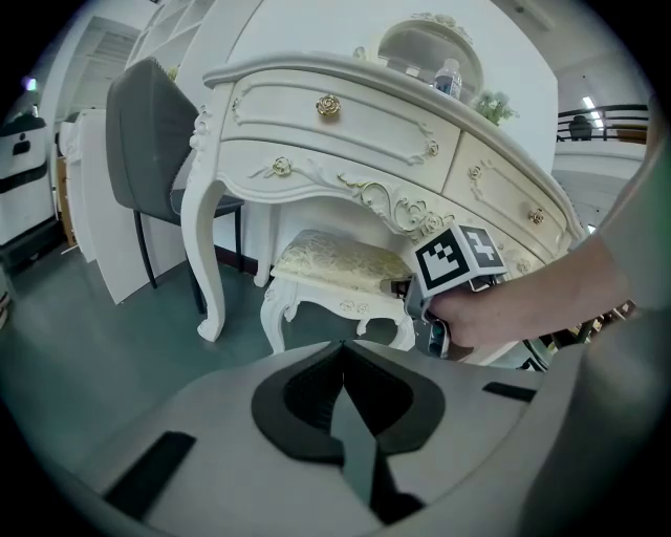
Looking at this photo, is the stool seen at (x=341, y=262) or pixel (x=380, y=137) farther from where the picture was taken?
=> The stool seen at (x=341, y=262)
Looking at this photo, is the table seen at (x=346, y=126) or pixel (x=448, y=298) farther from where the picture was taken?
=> The table seen at (x=346, y=126)
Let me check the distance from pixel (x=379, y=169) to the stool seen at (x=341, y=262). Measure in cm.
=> 19.3 cm
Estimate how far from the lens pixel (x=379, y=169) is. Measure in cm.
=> 21.4 cm
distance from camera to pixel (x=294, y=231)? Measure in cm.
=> 70.9 cm
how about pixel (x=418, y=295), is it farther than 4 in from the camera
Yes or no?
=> Yes
